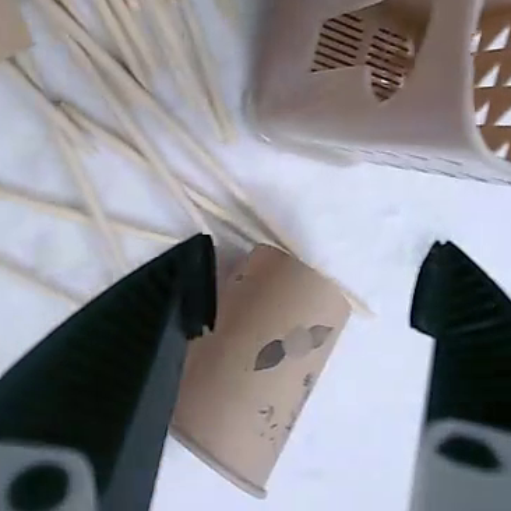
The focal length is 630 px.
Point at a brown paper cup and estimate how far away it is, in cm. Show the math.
Location: (254, 370)
Opposite edges: (208, 462), (302, 263)
Apparent size = sqrt((302 - 208)^2 + (462 - 263)^2) = 220 px
Real size ≈ 8.5 cm
Depth = focal length * real size / apparent size = 630 * 8.5 / 220 = 24.3 cm
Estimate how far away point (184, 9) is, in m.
0.284
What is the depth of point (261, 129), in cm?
29.5
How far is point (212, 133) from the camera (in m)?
0.294
